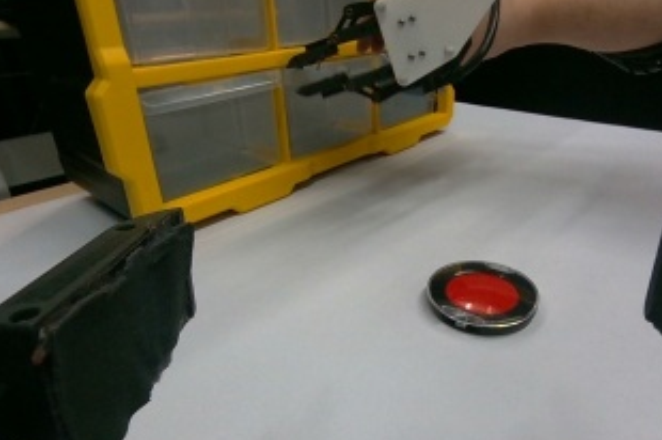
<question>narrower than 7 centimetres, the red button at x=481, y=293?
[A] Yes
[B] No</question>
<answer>A</answer>
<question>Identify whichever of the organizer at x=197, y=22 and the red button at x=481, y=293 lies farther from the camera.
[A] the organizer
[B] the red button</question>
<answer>A</answer>
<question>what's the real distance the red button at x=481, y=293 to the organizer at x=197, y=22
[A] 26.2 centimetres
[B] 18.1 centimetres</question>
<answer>A</answer>
